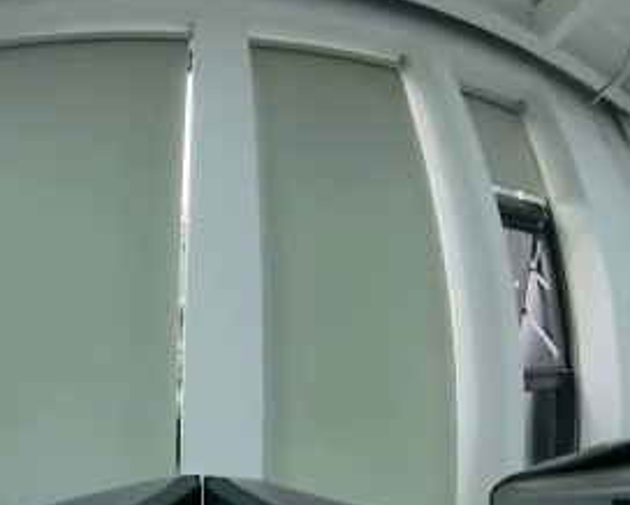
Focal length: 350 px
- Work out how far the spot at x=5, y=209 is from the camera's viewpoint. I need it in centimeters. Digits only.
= 86.6
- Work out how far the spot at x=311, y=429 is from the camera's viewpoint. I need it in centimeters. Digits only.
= 102.3
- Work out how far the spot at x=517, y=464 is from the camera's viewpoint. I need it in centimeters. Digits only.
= 106.3
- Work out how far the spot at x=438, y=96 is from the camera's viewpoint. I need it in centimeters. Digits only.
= 156.1
